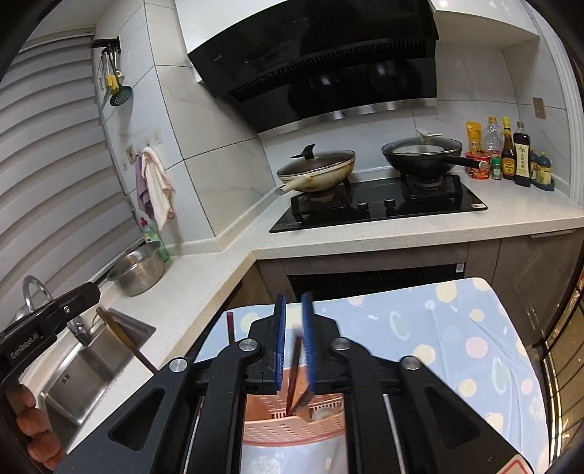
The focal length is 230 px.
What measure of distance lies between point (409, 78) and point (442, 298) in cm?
83.7

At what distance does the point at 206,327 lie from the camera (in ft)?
1.71

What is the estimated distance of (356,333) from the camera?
40.4cm

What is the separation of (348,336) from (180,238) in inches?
29.67

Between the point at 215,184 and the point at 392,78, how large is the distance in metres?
0.83

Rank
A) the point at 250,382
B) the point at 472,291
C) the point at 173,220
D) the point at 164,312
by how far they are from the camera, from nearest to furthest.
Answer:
the point at 250,382 < the point at 472,291 < the point at 164,312 < the point at 173,220

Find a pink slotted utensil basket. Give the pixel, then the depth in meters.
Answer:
[292, 427], 0.194 meters

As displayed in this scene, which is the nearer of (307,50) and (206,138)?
(307,50)

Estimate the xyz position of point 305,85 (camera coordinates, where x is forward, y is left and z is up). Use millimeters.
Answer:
(774, -49, 664)

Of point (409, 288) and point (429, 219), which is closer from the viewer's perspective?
point (409, 288)

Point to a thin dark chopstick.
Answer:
(123, 339)

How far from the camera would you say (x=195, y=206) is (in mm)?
733

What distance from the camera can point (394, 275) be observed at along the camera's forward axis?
0.63 meters

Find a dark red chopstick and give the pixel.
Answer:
[296, 364]

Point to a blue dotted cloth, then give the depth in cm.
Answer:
(438, 328), 34.3 cm

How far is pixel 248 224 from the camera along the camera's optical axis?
94.8 cm

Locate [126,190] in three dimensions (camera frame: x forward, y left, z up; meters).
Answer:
(0.833, 0.790, 0.257)

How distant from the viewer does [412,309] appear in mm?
402

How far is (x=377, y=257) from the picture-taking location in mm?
611

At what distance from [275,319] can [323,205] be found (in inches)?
30.87

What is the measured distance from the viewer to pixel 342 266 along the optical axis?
665 mm
